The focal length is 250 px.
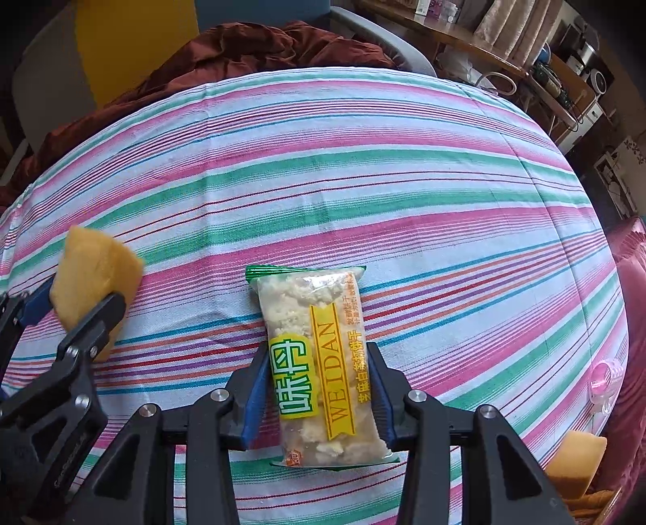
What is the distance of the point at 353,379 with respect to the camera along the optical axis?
0.324 ft

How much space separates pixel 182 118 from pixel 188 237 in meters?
0.143

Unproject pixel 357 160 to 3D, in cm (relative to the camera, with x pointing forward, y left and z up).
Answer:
(16.7, -3.0, 9.0)

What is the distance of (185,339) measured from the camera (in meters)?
0.124

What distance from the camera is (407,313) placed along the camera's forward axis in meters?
0.137

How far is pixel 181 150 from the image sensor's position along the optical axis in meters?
0.163

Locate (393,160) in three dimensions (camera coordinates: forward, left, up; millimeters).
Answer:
(170, -59, 95)

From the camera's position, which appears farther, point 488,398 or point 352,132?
point 352,132

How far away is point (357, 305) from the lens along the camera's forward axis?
111mm

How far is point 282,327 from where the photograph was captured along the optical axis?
0.349 feet

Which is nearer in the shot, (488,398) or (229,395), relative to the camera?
(229,395)

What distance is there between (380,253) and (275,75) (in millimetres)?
233

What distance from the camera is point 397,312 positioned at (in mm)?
137

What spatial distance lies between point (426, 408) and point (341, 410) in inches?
1.52

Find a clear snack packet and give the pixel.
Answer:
[318, 355]

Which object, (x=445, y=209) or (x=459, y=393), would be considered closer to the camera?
(x=459, y=393)

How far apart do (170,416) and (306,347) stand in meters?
0.062

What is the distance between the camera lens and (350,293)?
11.3cm
